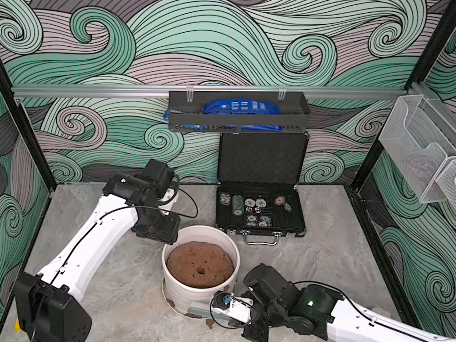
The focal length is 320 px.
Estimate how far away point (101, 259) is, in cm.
52.7
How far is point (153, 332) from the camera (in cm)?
87.1
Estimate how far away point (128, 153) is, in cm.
118.0
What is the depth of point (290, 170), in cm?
114.7
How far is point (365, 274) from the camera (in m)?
0.993
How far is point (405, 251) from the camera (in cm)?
100.8
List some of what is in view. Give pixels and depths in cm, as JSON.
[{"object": "black poker chip case", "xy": [259, 174], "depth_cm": 116.5}]
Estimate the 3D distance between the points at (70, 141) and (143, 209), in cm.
68.9
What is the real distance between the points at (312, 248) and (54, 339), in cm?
83.3
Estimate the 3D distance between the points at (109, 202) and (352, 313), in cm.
43.9
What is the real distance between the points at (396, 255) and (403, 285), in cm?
9.6
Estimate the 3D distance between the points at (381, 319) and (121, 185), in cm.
47.4
